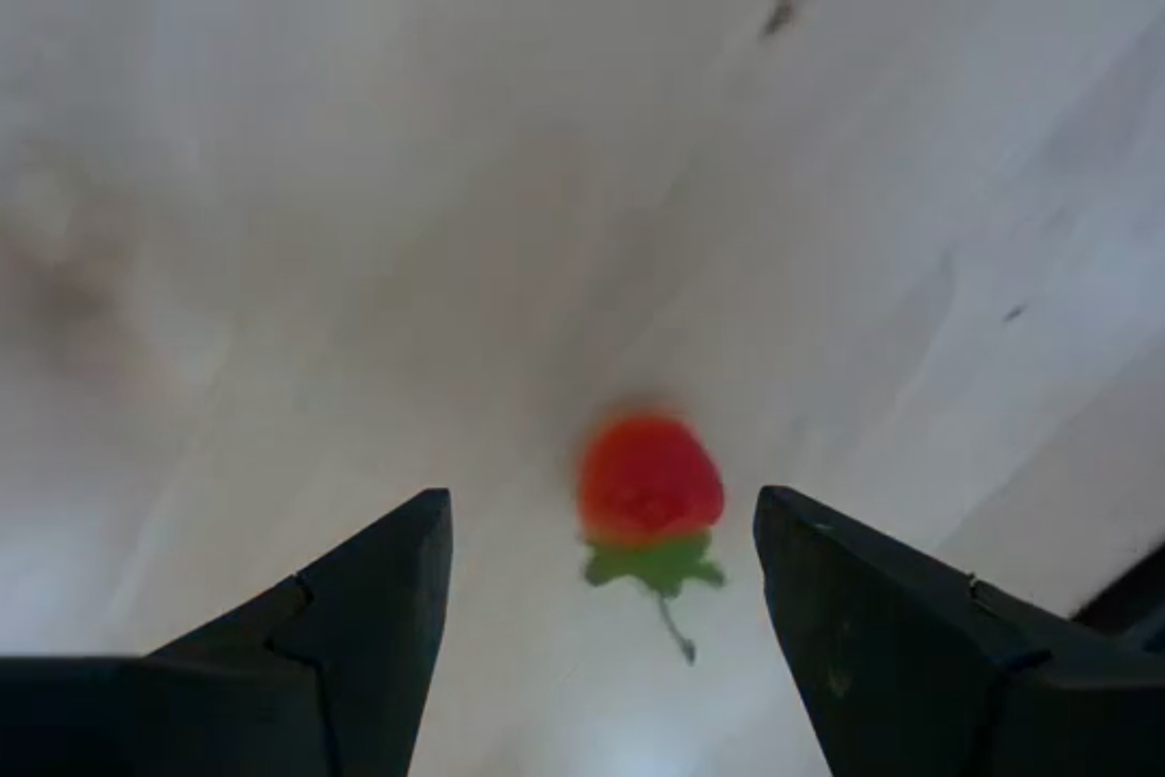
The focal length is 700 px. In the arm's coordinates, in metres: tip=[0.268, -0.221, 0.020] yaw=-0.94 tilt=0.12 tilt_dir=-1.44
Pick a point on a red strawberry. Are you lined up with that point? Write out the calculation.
Red strawberry: pixel (648, 480)
Going straight down, the gripper lands at: (561, 444)
Error right in the image ≈ 0.015 m
Error up in the image ≈ -0.006 m
Image right, in the arm's axes = (cos(yaw), sin(yaw)) = (cos(-0.94), sin(-0.94)) = (0.590, -0.808)
Image up, in the arm's axes = (-sin(yaw), cos(yaw)) = (0.808, 0.590)
Move = error right * image right + error up * image up = 0.015 * (0.590, -0.808) + (-0.006) * (0.808, 0.590) = (0.004, -0.016) m
Target = tip + move = (0.268, -0.221) + (0.004, -0.016) = (0.272, -0.237) m
Distance to move = sqrt(0.004^2 + (-0.016)^2) = 0.016 m
Lined up (within 0.02 m)? 0.016 < 0.02, so yes
